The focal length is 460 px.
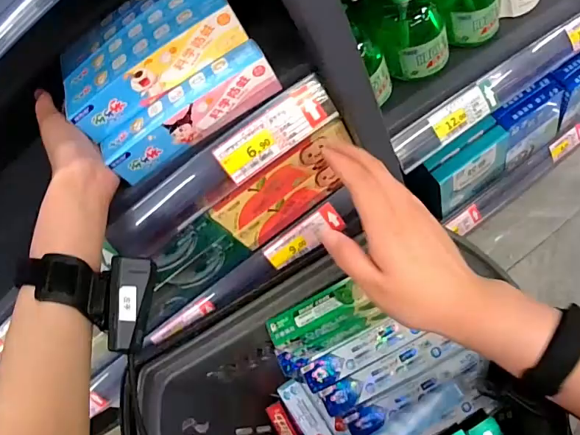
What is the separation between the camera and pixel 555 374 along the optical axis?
25.4 centimetres

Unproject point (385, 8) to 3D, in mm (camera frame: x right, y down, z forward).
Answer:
(103, -235, 461)

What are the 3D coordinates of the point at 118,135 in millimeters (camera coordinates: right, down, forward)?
(-138, -68, 346)

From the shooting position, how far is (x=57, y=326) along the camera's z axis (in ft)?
0.865

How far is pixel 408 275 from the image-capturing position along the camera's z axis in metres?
0.275

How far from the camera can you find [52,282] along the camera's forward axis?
0.275 m

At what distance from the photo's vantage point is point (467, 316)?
0.865 feet

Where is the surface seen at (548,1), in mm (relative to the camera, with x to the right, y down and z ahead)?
(342, -301, 489)

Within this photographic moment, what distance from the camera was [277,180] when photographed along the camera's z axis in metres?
0.447

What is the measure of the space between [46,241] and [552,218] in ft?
2.822

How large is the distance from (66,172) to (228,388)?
1.544ft

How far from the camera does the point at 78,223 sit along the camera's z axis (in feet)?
1.008

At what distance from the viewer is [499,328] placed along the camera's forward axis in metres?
0.255

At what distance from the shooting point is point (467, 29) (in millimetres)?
465
